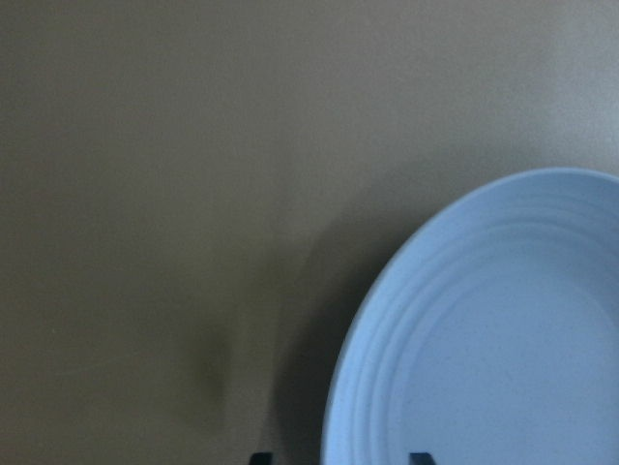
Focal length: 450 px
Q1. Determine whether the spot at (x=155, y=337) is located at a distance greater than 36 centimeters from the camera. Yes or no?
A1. No.

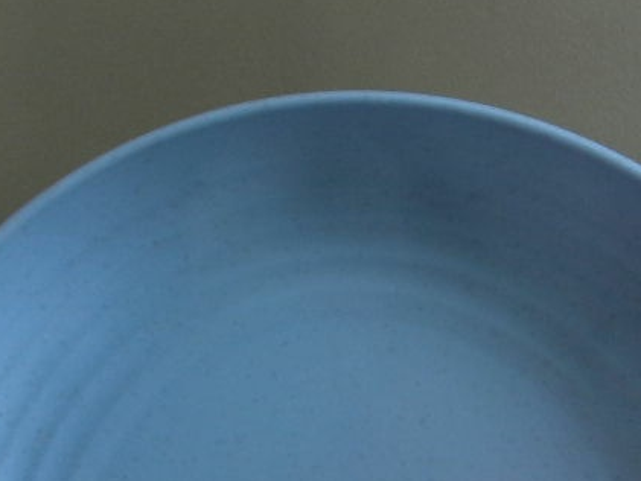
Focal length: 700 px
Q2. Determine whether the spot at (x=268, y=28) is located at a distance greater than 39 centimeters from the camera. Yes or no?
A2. No.

